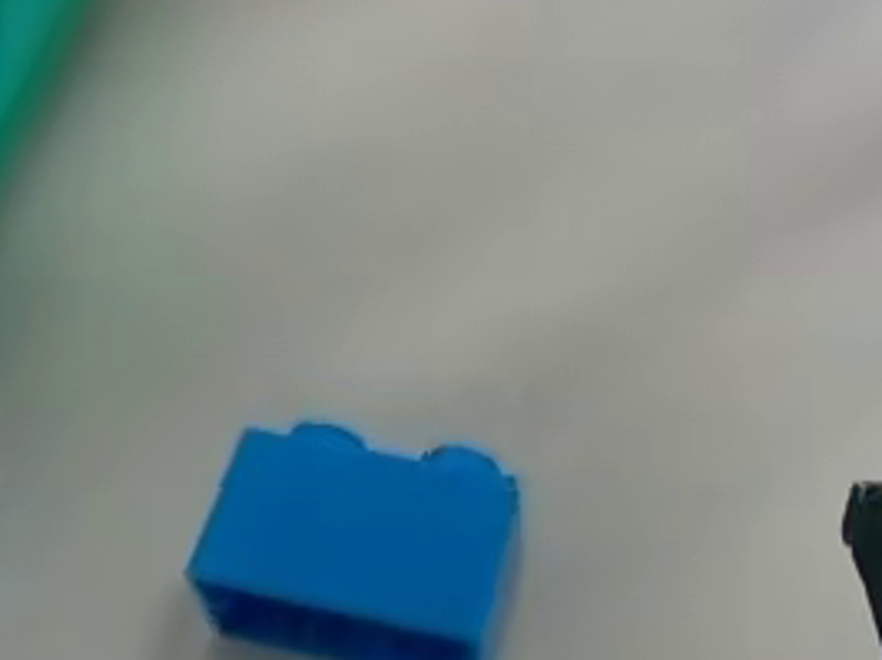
1. Looking at the blue block at column 356, row 552, how wide is it?
Measured across, the blue block at column 356, row 552 comes to 2.4 cm.
2. How far does the blue block at column 356, row 552 extend at its longest?
The longest measurement of the blue block at column 356, row 552 is around 3.5 cm.
3. How far is the blue block at column 356, row 552 from where the picture was taken?
Relative to the camera, the blue block at column 356, row 552 sits at a depth of 14.6 cm.
